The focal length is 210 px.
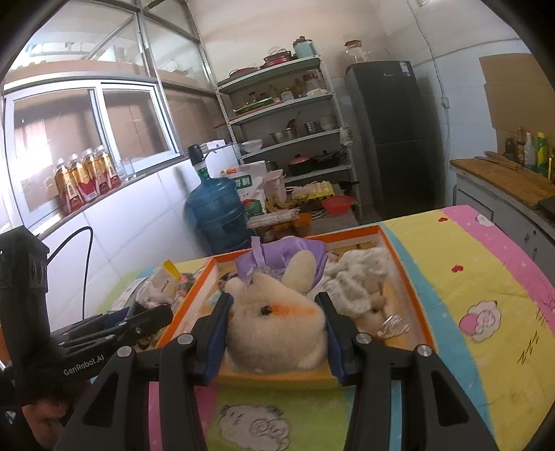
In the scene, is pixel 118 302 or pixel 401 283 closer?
pixel 401 283

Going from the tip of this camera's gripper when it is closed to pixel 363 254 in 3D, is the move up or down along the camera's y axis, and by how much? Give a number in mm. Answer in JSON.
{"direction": "up", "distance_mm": 25}

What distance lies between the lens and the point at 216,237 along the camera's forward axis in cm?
108.5

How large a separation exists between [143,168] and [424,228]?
1.088 metres

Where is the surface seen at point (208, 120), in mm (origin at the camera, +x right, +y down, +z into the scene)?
(-652, -1190, 1762)

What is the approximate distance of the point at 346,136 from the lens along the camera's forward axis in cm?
157.9

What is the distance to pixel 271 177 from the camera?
1.400 m

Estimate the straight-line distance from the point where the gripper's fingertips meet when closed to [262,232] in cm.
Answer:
94.7

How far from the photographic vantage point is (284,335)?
83 mm

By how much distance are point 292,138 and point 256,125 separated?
0.452 m

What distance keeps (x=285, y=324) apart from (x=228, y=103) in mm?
2266

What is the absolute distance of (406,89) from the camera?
1.127m

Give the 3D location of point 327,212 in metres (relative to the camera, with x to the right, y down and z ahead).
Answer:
(0.297, -0.171, 1.172)

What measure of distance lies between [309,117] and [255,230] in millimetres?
1493

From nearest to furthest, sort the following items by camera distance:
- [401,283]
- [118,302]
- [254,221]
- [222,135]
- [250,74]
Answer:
[401,283] → [118,302] → [254,221] → [250,74] → [222,135]

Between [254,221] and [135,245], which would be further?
[254,221]

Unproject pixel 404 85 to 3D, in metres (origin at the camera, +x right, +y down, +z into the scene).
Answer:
(1.035, -1.257, 1.113)

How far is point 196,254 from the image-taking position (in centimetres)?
103.4

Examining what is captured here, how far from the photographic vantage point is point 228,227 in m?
1.059

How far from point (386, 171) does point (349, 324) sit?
1.833 meters

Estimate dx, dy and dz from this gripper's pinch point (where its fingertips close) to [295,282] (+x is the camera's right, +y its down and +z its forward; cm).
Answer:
(1.0, -1.5, -1.6)

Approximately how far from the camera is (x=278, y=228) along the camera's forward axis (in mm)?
1027

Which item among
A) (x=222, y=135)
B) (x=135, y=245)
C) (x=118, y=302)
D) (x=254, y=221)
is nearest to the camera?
(x=118, y=302)

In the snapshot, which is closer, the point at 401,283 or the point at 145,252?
the point at 401,283

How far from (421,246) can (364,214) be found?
192.9cm

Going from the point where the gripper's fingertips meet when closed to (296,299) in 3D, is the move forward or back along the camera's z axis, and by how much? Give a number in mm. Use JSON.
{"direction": "back", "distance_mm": 32}

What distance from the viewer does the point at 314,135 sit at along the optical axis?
1.709 m
